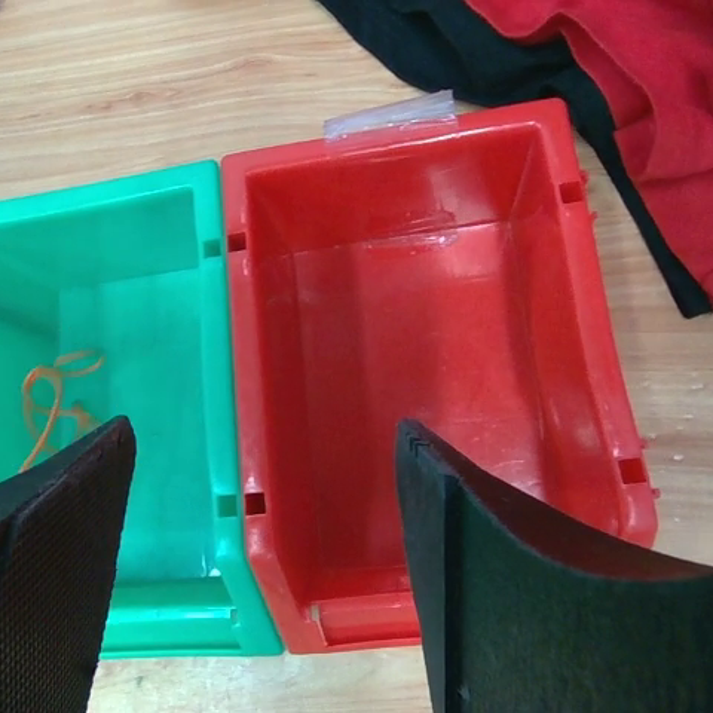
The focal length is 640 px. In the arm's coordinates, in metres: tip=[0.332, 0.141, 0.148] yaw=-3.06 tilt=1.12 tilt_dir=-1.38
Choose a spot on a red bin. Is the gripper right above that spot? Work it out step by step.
Red bin: at (421, 303)
Going straight down, the gripper lands at: (344, 471)
Gap right in the picture ≈ 0.036 m
Gap up in the picture ≈ 0.072 m
Picture right, in the arm's axes = (cos(yaw), sin(yaw)) = (cos(-3.06), sin(-3.06)) = (-0.997, -0.082)
Picture up, in the arm's axes = (-sin(yaw), cos(yaw)) = (0.082, -0.997)
Move = gap right × picture right + gap up × picture up = 0.036 × (-0.997, -0.082) + 0.072 × (0.082, -0.997) = (-0.030, -0.075) m
Target = tip + move = (0.332, 0.141) + (-0.030, -0.075) = (0.302, 0.066) m
Length of the move = √((-0.030)² + (-0.075)²) = 0.081 m
Lined up (within 0.02 m)? 0.081 ≥ 0.02, so no
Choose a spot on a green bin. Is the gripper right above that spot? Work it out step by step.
Green bin: at (80, 268)
Going straight down, the gripper lands at: (344, 471)
Gap right in the picture ≈ -0.116 m
Gap up in the picture ≈ 0.092 m
Picture right, in the arm's axes = (cos(yaw), sin(yaw)) = (cos(-3.06), sin(-3.06)) = (-0.997, -0.082)
Picture up, in the arm's axes = (-sin(yaw), cos(yaw)) = (0.082, -0.997)
Move = gap right × picture right + gap up × picture up = -0.116 × (-0.997, -0.082) + 0.092 × (0.082, -0.997) = (0.123, -0.082) m
Target = tip + move = (0.332, 0.141) + (0.123, -0.082) = (0.455, 0.059) m
Length of the move = √(0.123² + (-0.082)²) = 0.148 m
Lined up (within 0.02 m)? 0.148 ≥ 0.02, so no
